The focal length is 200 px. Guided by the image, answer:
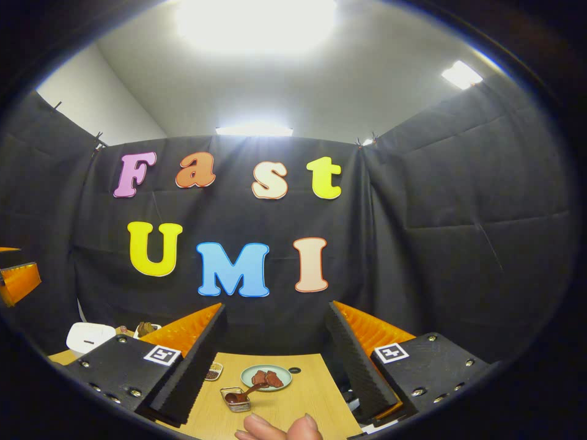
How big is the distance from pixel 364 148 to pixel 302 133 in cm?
209.0

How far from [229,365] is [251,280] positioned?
498 millimetres

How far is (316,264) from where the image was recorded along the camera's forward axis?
0.879m

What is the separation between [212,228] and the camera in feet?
2.782

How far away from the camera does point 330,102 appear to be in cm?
208.6

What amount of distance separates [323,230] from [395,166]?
19.34 inches

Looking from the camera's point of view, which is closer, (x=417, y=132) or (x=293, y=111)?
(x=417, y=132)

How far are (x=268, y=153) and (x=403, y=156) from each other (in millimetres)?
684

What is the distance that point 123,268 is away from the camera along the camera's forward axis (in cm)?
69.3

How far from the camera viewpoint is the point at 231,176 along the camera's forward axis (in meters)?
0.925

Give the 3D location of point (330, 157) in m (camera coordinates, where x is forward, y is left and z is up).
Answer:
(1.054, -0.215, 0.403)

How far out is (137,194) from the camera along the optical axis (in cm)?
78.5

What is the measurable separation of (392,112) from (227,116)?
2.328 meters

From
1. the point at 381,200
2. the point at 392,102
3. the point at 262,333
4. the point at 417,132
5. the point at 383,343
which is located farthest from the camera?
the point at 392,102

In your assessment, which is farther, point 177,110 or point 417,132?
point 177,110

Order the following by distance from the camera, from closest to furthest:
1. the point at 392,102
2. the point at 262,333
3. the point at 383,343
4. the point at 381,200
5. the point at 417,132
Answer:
the point at 383,343
the point at 417,132
the point at 262,333
the point at 381,200
the point at 392,102

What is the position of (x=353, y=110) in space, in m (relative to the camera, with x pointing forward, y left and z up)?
(2.200, -0.845, 1.675)

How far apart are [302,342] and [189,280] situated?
643mm

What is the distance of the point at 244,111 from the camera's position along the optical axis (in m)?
2.266

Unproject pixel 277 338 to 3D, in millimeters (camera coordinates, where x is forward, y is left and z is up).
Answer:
(770, 60, -638)

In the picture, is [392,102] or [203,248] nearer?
[203,248]

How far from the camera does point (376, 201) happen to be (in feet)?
3.054

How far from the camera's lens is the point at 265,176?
95.6 cm
